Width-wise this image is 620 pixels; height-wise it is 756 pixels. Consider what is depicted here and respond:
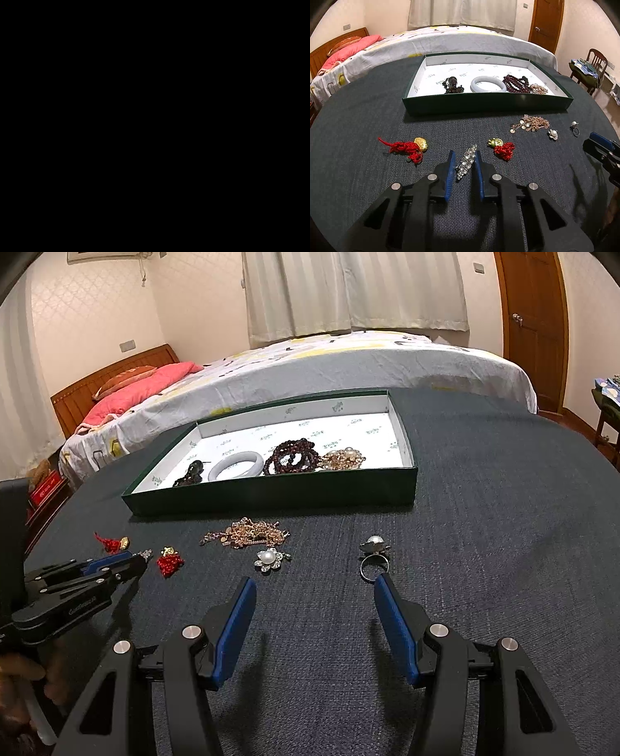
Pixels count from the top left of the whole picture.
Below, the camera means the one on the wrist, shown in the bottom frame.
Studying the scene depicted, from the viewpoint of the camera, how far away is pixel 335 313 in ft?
4.772

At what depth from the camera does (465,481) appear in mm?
207

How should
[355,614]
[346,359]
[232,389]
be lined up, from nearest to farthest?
1. [355,614]
2. [346,359]
3. [232,389]

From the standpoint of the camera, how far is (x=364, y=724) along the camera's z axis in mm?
87

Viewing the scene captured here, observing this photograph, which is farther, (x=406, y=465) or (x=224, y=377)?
(x=224, y=377)

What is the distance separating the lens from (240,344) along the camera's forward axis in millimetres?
1798

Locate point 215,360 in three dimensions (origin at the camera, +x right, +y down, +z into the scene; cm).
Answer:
(-84.3, -129.0, 190.5)

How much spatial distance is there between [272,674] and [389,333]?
1.786m

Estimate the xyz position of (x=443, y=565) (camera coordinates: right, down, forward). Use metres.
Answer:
(0.088, 0.040, 0.148)

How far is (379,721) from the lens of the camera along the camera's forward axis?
0.285 ft

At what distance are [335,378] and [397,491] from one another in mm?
459

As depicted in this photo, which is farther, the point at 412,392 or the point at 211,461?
the point at 412,392

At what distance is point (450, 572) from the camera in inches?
5.65

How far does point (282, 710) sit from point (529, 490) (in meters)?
0.272

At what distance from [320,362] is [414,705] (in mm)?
631

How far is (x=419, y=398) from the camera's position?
412 millimetres

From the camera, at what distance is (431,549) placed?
0.528 feet

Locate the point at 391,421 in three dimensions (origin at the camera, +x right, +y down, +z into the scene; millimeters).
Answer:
(109, -113, 323)

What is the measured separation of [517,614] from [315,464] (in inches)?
8.95

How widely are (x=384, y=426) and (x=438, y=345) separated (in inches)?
21.98

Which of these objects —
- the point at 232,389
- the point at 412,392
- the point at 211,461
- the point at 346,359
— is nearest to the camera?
the point at 211,461

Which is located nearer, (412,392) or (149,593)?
(149,593)

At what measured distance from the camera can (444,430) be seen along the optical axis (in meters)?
0.289
